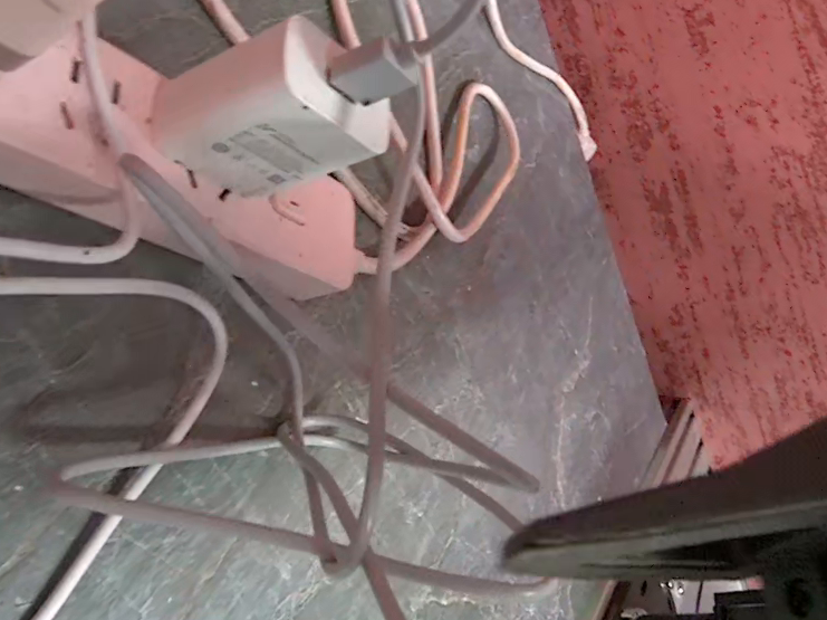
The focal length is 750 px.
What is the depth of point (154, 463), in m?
0.244
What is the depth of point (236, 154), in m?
0.238
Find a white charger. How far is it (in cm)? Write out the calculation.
Location: (253, 120)
Opposite edges: (233, 47), (301, 180)
Size in pixels = √((301 - 233)² + (180 - 47)²) = 149 px
Real size ≈ 4.4 cm
Distance from the camera = focal length × real size / size in pixels = 750 × 4.4 / 149 = 22.1 cm
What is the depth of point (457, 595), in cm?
36.9
